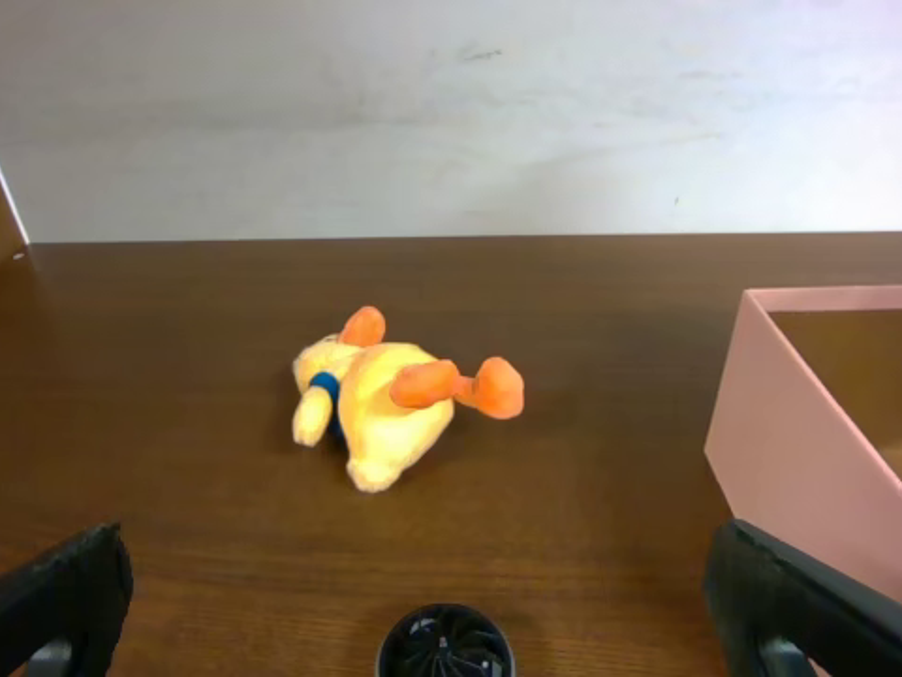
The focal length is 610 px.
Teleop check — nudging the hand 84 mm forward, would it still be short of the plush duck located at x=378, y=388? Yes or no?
yes
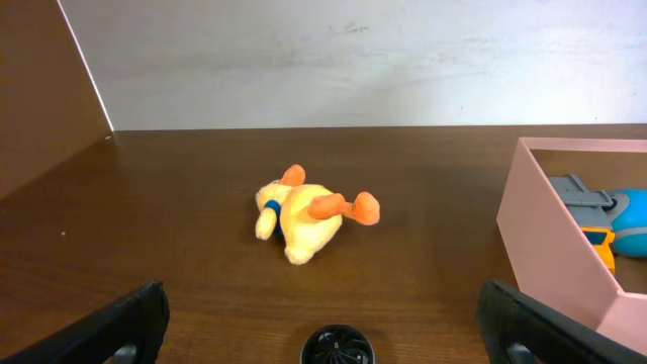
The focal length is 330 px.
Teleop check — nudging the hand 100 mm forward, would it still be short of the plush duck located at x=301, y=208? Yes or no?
yes
